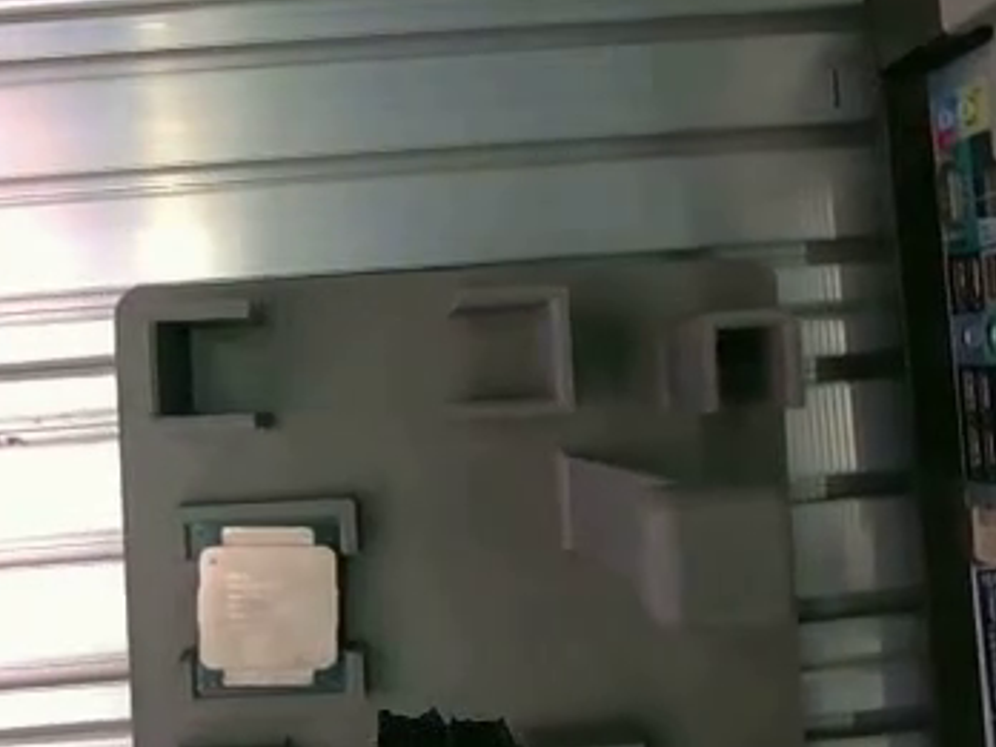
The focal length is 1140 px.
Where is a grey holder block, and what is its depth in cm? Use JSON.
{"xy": [705, 556], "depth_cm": 23.0}
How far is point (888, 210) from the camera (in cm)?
37.0
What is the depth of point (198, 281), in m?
0.372
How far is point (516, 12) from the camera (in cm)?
38.2
